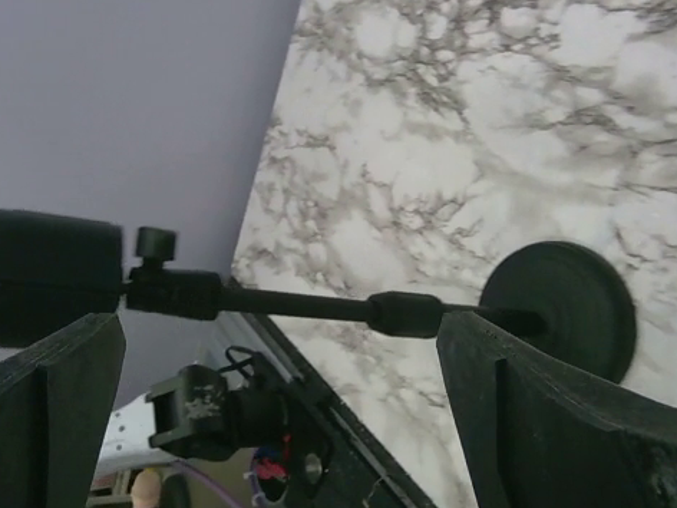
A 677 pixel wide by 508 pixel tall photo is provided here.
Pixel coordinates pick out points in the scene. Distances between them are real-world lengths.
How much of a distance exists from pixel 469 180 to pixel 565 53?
0.11 metres

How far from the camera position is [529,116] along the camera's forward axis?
16.18 inches

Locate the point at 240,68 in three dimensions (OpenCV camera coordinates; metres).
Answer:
(-0.136, -0.256, 0.764)

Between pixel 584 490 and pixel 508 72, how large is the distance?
0.41m

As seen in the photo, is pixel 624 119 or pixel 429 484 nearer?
pixel 624 119

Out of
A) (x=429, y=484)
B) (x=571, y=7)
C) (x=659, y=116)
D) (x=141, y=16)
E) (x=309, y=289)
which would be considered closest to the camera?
(x=659, y=116)

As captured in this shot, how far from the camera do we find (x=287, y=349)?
661mm

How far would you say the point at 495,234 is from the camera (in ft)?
1.40

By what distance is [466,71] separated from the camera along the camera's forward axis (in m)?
0.47

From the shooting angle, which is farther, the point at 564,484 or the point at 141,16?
the point at 141,16

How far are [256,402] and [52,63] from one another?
46.8 centimetres

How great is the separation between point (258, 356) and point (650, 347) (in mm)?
475

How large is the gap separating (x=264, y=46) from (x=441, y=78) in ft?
1.19

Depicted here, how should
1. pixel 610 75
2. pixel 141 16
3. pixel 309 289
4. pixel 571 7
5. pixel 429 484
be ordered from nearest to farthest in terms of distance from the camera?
pixel 610 75
pixel 571 7
pixel 429 484
pixel 309 289
pixel 141 16

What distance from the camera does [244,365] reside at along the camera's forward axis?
69.4 cm

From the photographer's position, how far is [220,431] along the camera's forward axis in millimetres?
550

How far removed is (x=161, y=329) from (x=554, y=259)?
25.51 inches

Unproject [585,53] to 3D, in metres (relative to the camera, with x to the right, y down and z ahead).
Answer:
(0.164, -0.133, 0.380)

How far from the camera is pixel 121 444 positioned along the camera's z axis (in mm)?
548

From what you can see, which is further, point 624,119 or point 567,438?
point 624,119

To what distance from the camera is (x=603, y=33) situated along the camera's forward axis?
37.1 centimetres

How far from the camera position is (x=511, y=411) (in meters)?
0.10

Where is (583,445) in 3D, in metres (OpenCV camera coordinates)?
(0.032, 0.025, 0.076)
